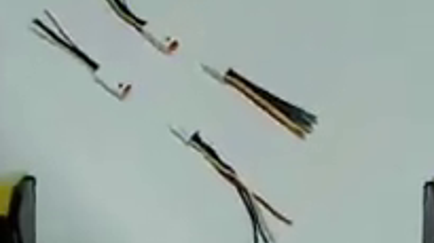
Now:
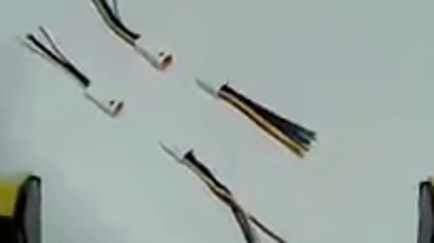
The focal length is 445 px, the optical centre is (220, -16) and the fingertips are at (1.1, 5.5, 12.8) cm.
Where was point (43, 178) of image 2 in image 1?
[39, 175]
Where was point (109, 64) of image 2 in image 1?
[116, 48]
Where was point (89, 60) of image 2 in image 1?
[97, 44]
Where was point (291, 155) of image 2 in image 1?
[293, 137]
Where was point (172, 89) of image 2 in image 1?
[178, 73]
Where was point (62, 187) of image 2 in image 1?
[68, 170]
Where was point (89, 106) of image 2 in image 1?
[98, 89]
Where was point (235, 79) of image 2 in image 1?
[239, 65]
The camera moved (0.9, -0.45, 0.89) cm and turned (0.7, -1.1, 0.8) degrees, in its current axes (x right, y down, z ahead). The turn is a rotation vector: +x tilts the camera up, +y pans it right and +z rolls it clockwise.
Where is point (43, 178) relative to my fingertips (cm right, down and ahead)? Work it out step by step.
In image 1: (39, 175)
Lens distortion: too large to triangulate
Estimated depth ≈ 23.0 cm
Right of the camera ≈ -10.4 cm
Down from the camera ≈ 11.5 cm
Offset = (right, down, depth) - fingertips = (-10.4, 11.5, 23.0) - (1.1, 5.5, 12.8) = (-11.5, 6.0, 10.2) cm
Between the fingers? no
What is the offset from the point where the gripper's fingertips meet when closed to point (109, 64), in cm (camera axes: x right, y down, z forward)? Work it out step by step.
In image 1: (116, 48)
Lens distortion: small
With the camera's turn undone = (116, 48) rotated by (-0.7, 1.1, -0.8) degrees = (126, 55)
Parallax in x = 126 - 109 = 17 px
Pixels from centre = 126 - 220 = -94 px
Depth = (focal length × move right - pixels from centre × move ahead) / parallax = (445 × 0.9 - (-94) × 0.89) / 17 = (400.5 - (-83.66)) / 17 = 484.16 / 17 = 28.5 cm
Right of the camera ≈ -7.4 cm
Down from the camera ≈ 5.3 cm
Offset = (right, down, depth) - fingertips = (-7.4, 5.3, 28.5) - (1.1, 5.5, 12.8) = (-8.5, -0.2, 15.7) cm
Between the fingers? no
